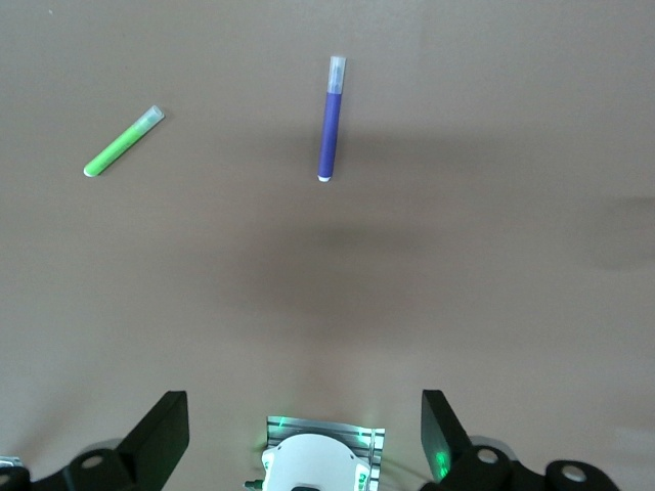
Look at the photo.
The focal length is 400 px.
What distance separates the spot at pixel x=164, y=197 from the camera?
50.0cm.

Between the spot at pixel x=334, y=279 and the spot at pixel x=581, y=97, which is nearer the lens?
The spot at pixel x=581, y=97.

Tell me the distance between the camera and the slim dark purple marker stick at pixel x=331, y=121.
42.7cm.

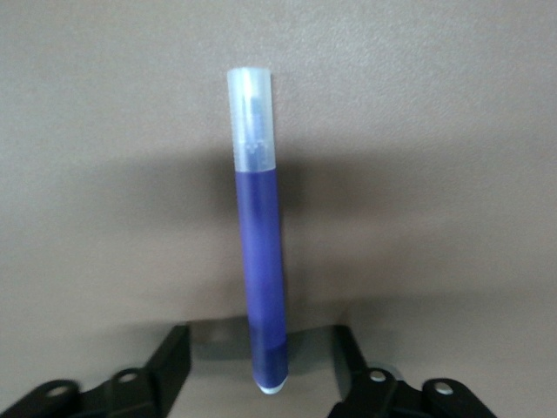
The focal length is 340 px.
What distance separates the spot at pixel x=245, y=355 from the camera?
15.3cm.

Tell me the distance between the camera and the purple pen at pixel x=261, y=287.
13.4cm.

